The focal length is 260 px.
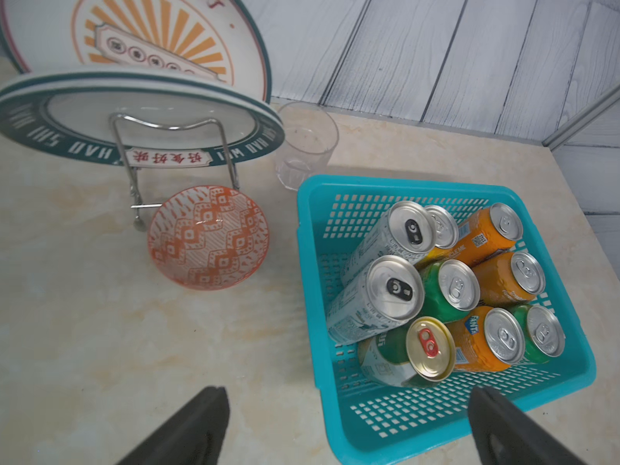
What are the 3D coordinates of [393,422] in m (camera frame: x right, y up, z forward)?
(0.081, -0.172, 0.235)

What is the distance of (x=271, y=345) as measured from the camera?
307 mm

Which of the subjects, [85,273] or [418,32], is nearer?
[85,273]

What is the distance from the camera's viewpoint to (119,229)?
1.076ft

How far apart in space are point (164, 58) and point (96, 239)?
0.637 feet

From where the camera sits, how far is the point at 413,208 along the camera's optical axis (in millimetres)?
254

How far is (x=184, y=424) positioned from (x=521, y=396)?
1.056 ft

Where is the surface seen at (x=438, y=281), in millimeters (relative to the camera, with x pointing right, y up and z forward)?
(136, -48, 256)

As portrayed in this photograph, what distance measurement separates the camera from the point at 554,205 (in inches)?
21.66

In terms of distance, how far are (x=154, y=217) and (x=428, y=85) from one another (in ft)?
1.695

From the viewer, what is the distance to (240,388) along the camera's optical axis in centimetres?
28.3

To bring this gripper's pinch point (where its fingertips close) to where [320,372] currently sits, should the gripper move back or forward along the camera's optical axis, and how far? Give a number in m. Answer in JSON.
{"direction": "forward", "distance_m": 0.118}

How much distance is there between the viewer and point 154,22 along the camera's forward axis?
24.8 centimetres

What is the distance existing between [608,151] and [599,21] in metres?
0.308

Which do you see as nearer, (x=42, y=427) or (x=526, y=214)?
(x=42, y=427)

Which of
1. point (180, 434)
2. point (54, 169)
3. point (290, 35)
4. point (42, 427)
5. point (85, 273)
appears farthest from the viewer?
point (290, 35)

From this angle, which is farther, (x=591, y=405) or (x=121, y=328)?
(x=591, y=405)

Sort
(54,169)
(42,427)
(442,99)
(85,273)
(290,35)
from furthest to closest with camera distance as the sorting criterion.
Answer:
1. (442,99)
2. (290,35)
3. (54,169)
4. (85,273)
5. (42,427)

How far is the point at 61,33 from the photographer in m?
0.242

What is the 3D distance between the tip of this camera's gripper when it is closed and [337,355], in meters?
0.245

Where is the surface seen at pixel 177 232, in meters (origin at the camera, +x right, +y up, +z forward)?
(-0.147, -0.001, 0.316)

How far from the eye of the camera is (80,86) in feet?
0.516

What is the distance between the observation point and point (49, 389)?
10.14 inches

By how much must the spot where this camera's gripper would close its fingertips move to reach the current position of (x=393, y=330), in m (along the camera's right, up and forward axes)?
(0.072, -0.036, 0.153)

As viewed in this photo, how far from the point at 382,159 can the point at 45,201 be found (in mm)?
460

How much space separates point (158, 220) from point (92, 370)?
0.145 m

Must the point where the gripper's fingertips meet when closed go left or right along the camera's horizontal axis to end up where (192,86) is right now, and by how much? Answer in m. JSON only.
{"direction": "left", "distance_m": 0.081}
